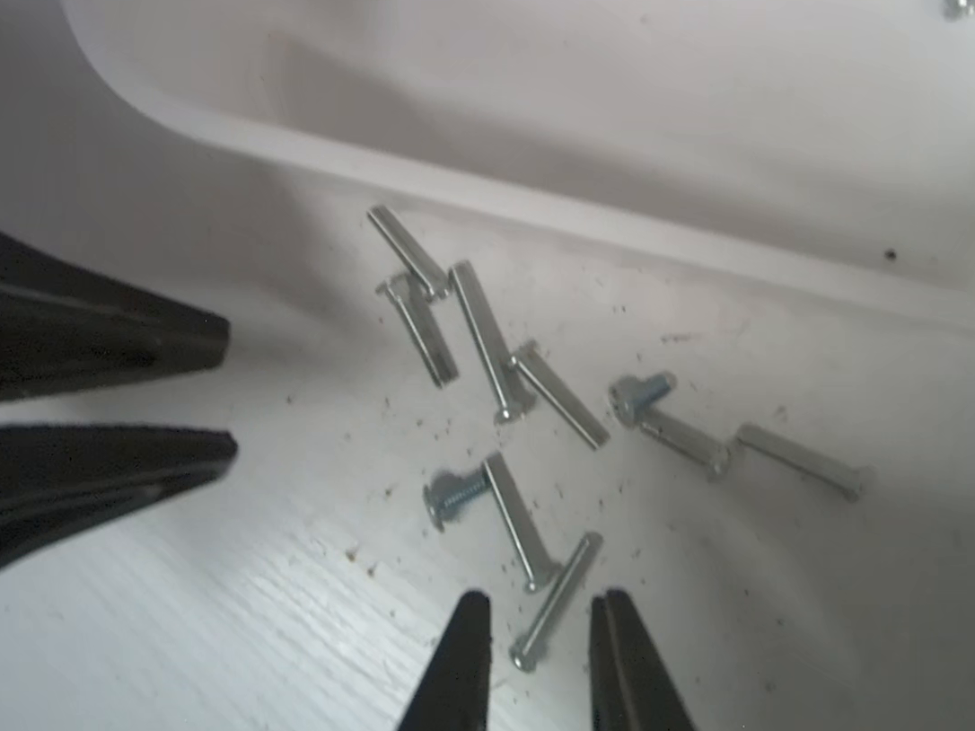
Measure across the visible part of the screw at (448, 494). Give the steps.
Actual size ≈ 1.8 cm
Edges: (428, 513), (478, 467)
Size in pixels = √((478 − 428)² + (513 − 467)²) = 68 px
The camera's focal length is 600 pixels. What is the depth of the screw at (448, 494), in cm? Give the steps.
Depth = focal length × actual size / size in pixels = 600 × 1.8 / 68 = 15.9 cm
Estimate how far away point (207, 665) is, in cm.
15.8
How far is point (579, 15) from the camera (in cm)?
18.9
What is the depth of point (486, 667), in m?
0.09
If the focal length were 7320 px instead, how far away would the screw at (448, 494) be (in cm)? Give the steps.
Depth = focal length × actual size / size in pixels = 7320 × 1.8 / 68 = 193.8 cm
